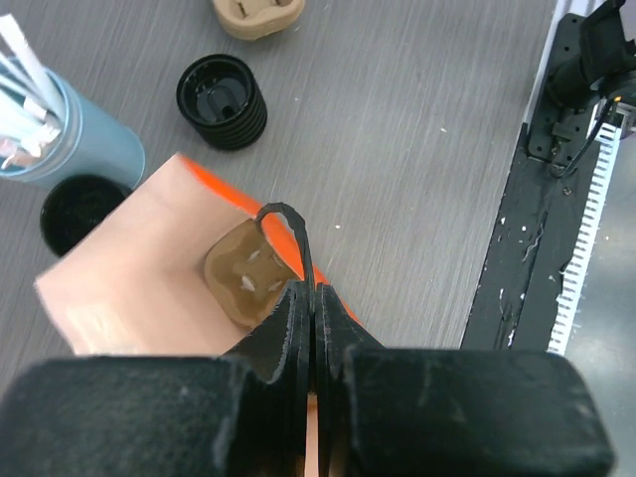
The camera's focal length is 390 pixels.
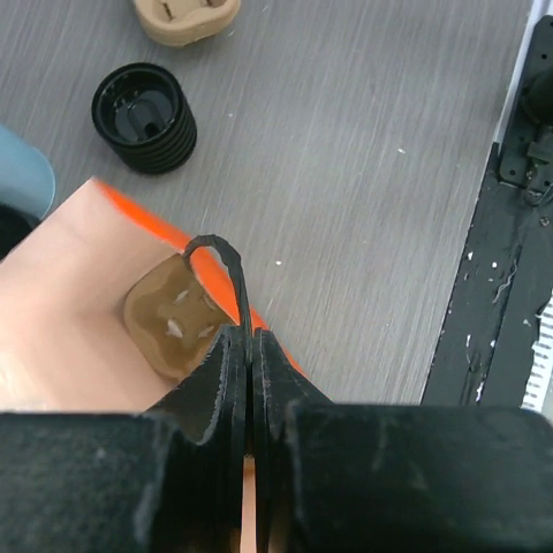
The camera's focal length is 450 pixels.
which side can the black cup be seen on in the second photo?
left
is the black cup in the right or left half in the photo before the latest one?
left
